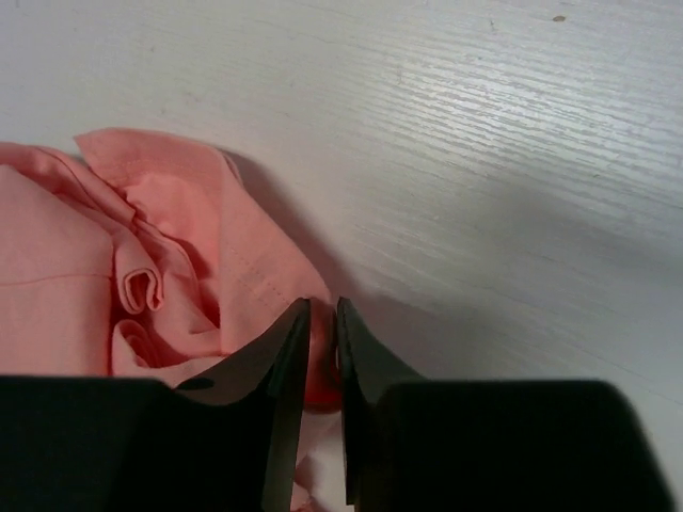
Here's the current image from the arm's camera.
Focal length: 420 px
**Question:** Between the point at (288, 86) and the point at (632, 30), which is further from where the shot was taken?
**Answer:** the point at (288, 86)

**Question:** Work out whether the point at (319, 294) or the point at (132, 137) is the more distant one.
**Answer:** the point at (132, 137)

**Question:** Report the point-to-point distance between the point at (615, 82) and the point at (632, 30). (in inches)
**Answer:** 0.6 inches

**Question:** Going by depth from the camera, is the point at (511, 307) the nearer one relative to the point at (100, 494)? Answer yes or no.
**Answer:** no

**Question:** Judging from the image, how far is the point at (100, 494) from the point at (319, 294) in inches?
**Answer:** 4.6 inches

